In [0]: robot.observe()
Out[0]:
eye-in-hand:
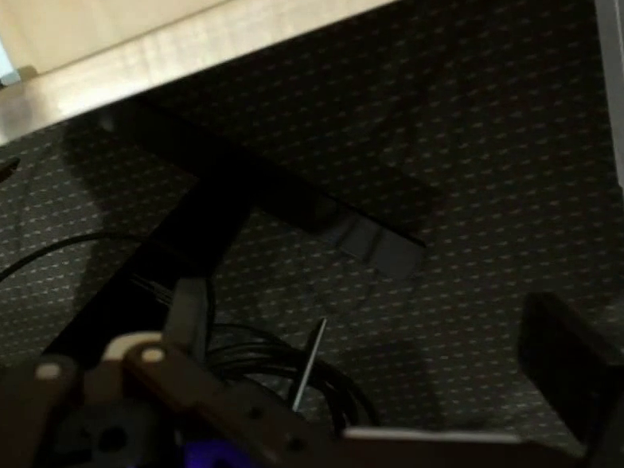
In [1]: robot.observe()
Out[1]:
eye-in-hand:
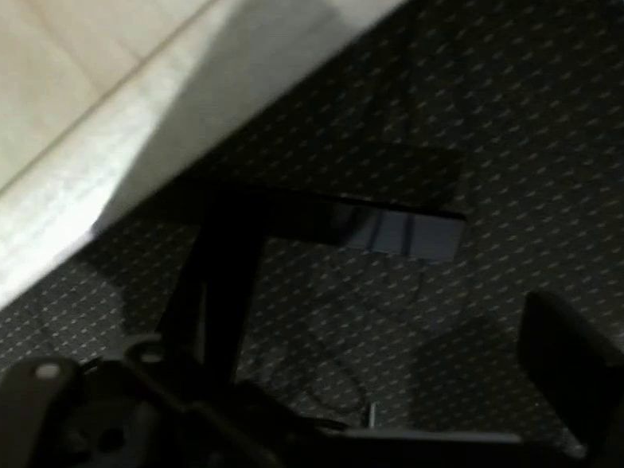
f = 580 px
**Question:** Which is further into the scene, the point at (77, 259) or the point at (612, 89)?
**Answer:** point at (77, 259)

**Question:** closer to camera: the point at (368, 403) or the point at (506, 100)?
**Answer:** point at (506, 100)

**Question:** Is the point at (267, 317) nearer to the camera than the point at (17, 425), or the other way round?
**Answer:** point at (17, 425)

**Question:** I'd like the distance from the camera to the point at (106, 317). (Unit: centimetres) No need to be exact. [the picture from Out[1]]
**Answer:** 103

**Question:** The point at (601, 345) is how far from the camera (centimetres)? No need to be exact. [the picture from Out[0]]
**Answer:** 13

